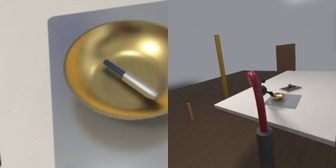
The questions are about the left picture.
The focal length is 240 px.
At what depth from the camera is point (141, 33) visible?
26.3cm

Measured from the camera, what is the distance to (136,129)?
0.695 feet

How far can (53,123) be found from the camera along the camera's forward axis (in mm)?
224

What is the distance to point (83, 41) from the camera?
0.833 feet

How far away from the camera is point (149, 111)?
0.209 m

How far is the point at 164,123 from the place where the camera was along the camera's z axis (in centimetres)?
21.3

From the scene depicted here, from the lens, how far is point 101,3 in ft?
1.133
